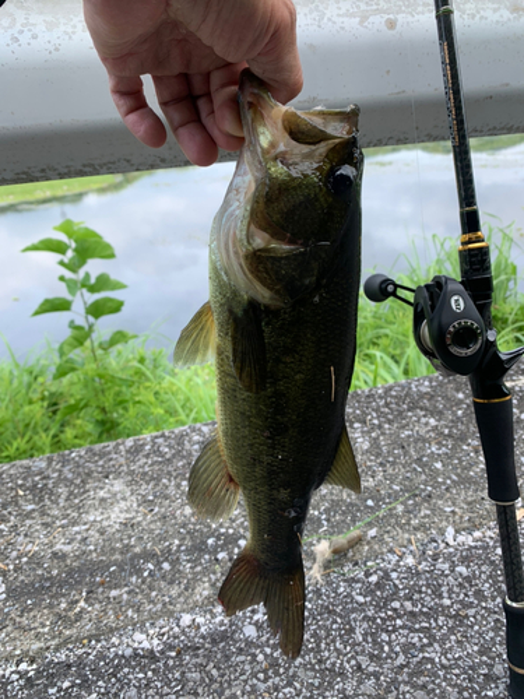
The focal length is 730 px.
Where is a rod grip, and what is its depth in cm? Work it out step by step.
Position in the image: (498, 448)
Opposite edges: (492, 400), (505, 502)
Size in pixels = sqrt((505 - 492)**2 + (502 - 400)**2) = 103 px
Real size ~ 7.5 cm
Depth = focal length * real size / size in pixels = 730 * 7.5 / 103 = 53.2 cm
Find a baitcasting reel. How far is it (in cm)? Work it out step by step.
Position in the image: (439, 322)
Opposite edges: (373, 274), (481, 359)
Size in pixels = sqrt((481 - 373)**2 + (359 - 274)**2) = 137 px
Real size ~ 9.0 cm
Depth = focal length * real size / size in pixels = 730 * 9.0 / 137 = 48.0 cm
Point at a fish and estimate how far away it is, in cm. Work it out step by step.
Position in the image: (278, 341)
Opposite edges: (282, 652), (295, 111)
Size in pixels = sqrt((295 - 282)**2 + (652 - 111)**2) = 541 px
Real size ~ 34.2 cm
Depth = focal length * real size / size in pixels = 730 * 34.2 / 541 = 46.1 cm
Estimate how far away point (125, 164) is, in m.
0.648
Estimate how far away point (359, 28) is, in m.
0.630
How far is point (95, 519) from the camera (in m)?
0.730
